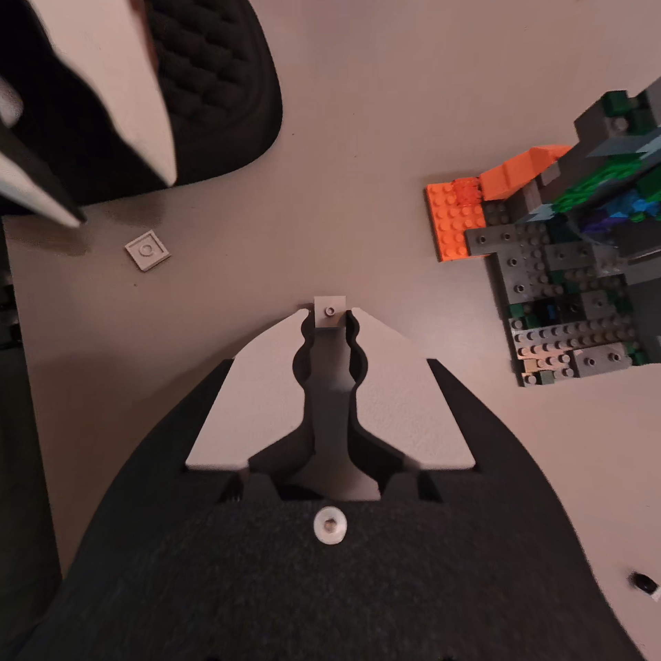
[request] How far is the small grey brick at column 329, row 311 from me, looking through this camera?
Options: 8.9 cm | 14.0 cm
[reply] 14.0 cm
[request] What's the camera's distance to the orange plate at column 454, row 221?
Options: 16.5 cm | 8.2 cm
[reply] 16.5 cm
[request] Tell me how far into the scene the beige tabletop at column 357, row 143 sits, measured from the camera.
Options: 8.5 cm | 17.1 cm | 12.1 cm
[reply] 17.1 cm
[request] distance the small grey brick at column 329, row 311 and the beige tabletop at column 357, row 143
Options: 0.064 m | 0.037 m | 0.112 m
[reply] 0.112 m
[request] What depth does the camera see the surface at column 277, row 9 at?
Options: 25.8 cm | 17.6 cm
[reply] 17.6 cm
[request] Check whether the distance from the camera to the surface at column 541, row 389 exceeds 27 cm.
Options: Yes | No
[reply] No
